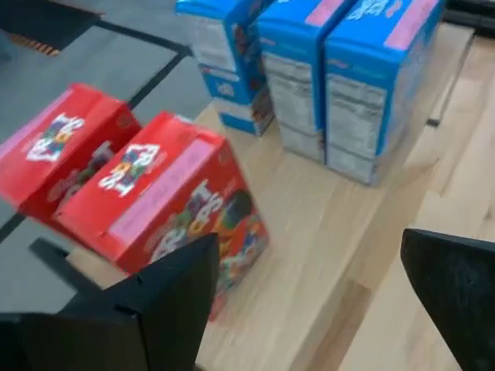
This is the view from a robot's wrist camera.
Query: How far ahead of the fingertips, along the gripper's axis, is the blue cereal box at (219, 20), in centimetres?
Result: Around 14.2 centimetres forward.
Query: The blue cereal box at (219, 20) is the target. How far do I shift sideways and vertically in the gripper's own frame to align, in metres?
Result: To center the blue cereal box at (219, 20) on the tool axis, the gripper moves 0.049 metres left and 0.085 metres up.
